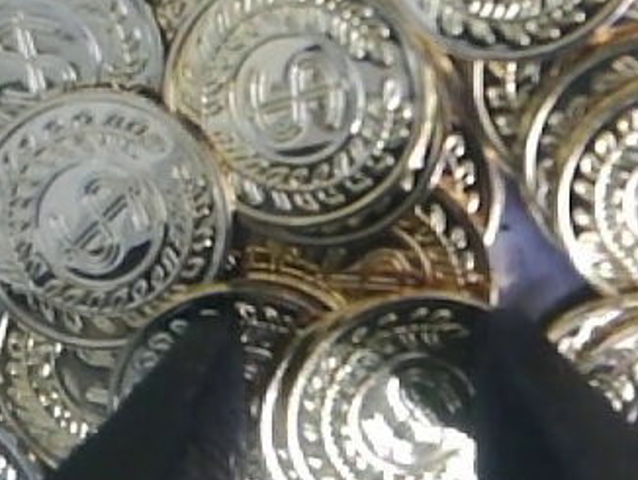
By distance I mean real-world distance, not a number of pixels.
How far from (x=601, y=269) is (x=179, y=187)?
55mm

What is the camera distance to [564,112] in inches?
4.61

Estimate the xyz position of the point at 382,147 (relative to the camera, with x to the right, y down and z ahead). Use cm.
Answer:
(0.8, -1.2, 12.1)

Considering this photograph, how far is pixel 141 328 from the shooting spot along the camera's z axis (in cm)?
13.0

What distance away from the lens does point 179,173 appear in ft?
0.411

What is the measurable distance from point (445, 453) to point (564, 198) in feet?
0.119

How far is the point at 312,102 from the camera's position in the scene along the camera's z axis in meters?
0.120

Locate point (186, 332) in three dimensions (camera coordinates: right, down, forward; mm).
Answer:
(-15, 10, 112)

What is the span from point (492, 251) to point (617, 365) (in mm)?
21

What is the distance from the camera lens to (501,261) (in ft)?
0.411

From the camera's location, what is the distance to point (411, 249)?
12.5 centimetres

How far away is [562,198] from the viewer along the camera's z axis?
0.393 ft

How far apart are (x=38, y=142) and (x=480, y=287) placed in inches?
2.38

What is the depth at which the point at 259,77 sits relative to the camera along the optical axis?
4.73 inches

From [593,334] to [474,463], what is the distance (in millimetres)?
22

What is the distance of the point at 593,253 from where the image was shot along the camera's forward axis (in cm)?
12.2

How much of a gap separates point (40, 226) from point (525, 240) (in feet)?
0.207

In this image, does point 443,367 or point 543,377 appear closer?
point 543,377

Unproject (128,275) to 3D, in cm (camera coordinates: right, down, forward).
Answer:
(-2.5, 0.4, 12.9)

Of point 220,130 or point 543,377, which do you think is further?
point 220,130
